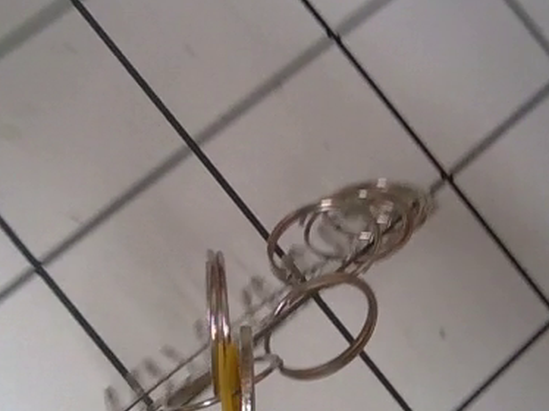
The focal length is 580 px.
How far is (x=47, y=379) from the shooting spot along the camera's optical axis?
0.272 m

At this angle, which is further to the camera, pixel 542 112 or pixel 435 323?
pixel 542 112

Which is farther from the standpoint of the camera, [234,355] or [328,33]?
[328,33]

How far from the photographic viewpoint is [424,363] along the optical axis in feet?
1.028

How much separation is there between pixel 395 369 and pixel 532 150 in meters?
0.148

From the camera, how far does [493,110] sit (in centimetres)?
34.2

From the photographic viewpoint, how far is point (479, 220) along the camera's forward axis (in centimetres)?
33.1

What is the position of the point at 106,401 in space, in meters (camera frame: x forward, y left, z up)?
(0.277, 0.083, -0.097)

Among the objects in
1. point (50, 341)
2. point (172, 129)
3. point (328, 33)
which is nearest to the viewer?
point (50, 341)

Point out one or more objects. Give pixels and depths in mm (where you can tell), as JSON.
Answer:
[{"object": "keyring", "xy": [216, 322]}, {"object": "keys", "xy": [353, 225], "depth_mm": 316}]

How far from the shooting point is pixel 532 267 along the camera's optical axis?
0.334 meters

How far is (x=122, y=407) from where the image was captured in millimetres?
278

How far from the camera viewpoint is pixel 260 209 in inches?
12.06

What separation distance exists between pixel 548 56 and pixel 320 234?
0.174 metres

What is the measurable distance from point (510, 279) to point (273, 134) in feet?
0.505

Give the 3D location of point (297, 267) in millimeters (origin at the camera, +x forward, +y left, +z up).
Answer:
(306, -11, -33)

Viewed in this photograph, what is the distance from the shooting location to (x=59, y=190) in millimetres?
286

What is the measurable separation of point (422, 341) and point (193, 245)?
0.133 m
